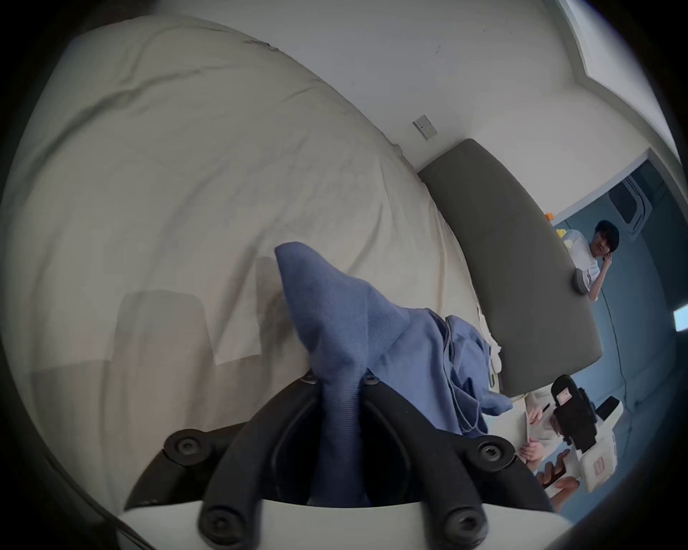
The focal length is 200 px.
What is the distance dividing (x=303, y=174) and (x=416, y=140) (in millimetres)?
1314

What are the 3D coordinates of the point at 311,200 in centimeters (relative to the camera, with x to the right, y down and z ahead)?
(-3.3, -7.6, 19.4)

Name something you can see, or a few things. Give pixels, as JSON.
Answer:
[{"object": "shirt", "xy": [346, 327]}]

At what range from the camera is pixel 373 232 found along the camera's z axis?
265 mm

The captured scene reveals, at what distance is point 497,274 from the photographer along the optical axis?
29.30 inches

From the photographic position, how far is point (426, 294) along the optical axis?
312mm

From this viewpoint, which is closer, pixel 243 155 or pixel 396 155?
pixel 243 155

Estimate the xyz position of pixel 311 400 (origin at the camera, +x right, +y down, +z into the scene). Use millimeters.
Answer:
(-13, 50, 71)

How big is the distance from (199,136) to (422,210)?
627 mm

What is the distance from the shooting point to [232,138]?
147mm

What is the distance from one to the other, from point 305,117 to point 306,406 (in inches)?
16.39

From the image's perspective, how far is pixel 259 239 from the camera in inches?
5.15

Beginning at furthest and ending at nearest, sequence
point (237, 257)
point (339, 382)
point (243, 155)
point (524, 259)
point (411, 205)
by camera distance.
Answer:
1. point (524, 259)
2. point (411, 205)
3. point (243, 155)
4. point (237, 257)
5. point (339, 382)

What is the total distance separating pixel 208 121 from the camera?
130 mm

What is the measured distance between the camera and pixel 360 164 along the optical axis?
36.7 cm

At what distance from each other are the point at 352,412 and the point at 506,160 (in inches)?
57.55

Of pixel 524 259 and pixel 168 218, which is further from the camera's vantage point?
pixel 524 259

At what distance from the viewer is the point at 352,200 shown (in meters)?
0.26
